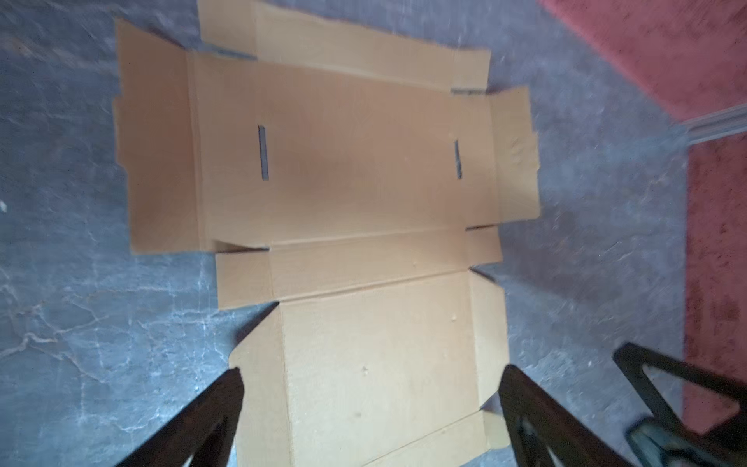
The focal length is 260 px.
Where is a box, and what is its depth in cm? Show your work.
Pixel: (312, 162)
Opposite edges: (130, 233), (497, 233)
Size in the image = 497 - 130 = 367 px
Physical size ≈ 32.8 cm
Depth = focal length × physical size / size in the image = 260 × 32.8 / 367 = 23.2 cm
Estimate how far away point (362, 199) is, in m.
0.239
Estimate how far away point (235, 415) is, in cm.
9.0
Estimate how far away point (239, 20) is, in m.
0.207
